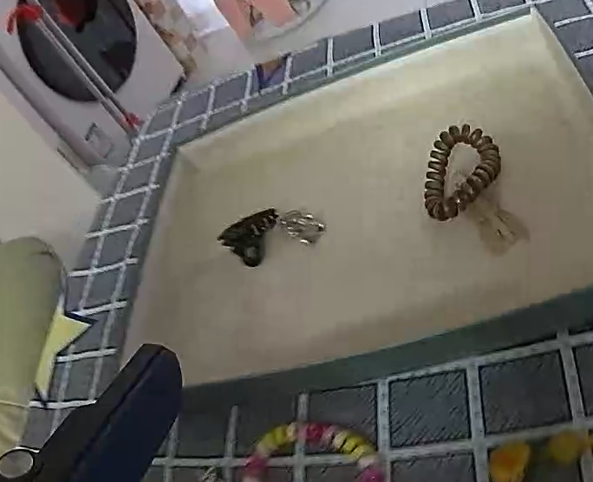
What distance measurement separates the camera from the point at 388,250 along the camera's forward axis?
0.28 m

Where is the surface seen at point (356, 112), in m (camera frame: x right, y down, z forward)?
(0.041, -0.090, 0.365)

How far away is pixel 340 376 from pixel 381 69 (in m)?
0.21

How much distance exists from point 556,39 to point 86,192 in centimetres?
110.9

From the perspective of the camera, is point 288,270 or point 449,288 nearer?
point 449,288

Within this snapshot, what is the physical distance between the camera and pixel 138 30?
5.704 feet

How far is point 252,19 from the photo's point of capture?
1803mm

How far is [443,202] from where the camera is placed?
273 millimetres

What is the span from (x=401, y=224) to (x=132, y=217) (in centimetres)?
25.7

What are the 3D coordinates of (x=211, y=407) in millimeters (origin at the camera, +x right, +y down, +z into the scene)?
(-49, 91, 283)

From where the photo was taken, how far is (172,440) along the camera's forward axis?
289 millimetres

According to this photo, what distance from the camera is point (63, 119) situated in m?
1.44

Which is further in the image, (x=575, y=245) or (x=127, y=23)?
(x=127, y=23)

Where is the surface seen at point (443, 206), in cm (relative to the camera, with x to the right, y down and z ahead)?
(7.7, -1.8, 27.3)

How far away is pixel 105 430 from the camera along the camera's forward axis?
0.277 feet

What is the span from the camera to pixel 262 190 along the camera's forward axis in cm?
37.3

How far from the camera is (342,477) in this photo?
0.744 ft

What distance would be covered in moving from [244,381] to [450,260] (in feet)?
0.39

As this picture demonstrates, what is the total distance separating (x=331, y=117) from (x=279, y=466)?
0.24m

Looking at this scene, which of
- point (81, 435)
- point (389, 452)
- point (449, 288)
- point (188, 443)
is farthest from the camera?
point (188, 443)

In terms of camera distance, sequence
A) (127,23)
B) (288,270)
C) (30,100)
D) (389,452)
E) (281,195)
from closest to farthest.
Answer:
(389,452), (288,270), (281,195), (30,100), (127,23)

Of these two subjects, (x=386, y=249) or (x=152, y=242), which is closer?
(x=386, y=249)

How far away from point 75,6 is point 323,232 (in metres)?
1.56
